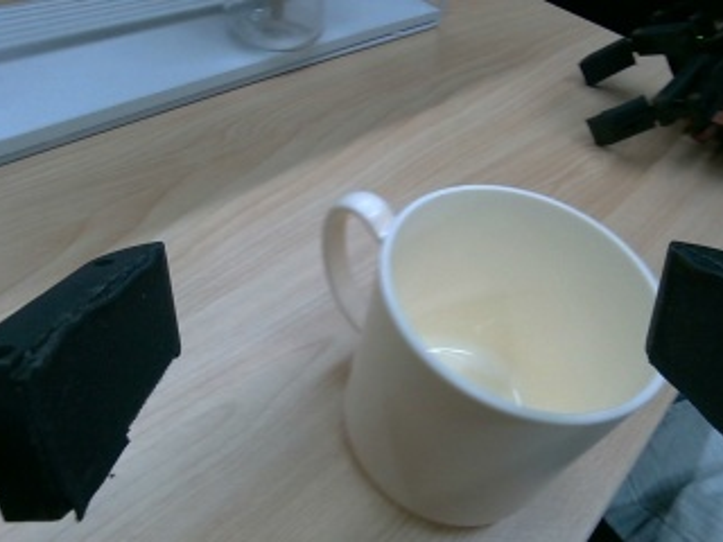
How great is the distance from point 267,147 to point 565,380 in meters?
0.216

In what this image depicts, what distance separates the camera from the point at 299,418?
0.625 ft

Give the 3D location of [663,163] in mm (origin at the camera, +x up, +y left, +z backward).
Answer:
(80, -224, -354)

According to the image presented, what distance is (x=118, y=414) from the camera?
0.224 feet

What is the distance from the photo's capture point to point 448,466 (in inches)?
5.39

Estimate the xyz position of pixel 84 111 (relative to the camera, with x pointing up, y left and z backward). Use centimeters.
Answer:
(9.0, 15.5, -27.7)

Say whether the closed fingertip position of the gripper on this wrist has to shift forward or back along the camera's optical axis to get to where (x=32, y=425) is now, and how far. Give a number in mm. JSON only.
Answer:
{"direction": "back", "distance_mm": 57}

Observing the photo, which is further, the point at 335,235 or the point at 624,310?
the point at 335,235

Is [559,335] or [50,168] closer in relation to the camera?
[559,335]

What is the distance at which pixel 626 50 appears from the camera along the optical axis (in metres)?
0.388

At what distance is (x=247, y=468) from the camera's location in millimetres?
176

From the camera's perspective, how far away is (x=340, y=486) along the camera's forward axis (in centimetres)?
17.5

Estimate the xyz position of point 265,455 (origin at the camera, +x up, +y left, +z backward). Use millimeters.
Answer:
(-67, 35, -180)

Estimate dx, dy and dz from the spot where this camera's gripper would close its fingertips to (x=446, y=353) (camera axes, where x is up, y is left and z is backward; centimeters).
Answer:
(-2.9, -2.3, -9.8)

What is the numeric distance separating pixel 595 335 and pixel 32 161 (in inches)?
11.36

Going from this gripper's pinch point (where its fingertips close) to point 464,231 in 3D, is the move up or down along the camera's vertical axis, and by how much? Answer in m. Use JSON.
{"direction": "up", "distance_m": 0.020}

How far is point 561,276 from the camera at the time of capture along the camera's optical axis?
0.167m

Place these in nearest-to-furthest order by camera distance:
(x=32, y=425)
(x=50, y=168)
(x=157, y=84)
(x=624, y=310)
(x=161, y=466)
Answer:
(x=32, y=425) < (x=624, y=310) < (x=161, y=466) < (x=50, y=168) < (x=157, y=84)

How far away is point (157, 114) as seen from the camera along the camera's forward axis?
0.310 metres

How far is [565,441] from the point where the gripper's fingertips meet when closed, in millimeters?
50

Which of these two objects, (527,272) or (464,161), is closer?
(527,272)

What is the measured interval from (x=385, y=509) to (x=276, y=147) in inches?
8.47

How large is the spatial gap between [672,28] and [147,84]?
368 millimetres

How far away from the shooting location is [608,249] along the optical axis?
0.151 m

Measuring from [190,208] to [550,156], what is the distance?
0.240 metres

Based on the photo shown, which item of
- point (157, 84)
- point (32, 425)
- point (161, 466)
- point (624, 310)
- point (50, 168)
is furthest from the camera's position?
point (157, 84)

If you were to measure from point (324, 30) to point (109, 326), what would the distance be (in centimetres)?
37.3
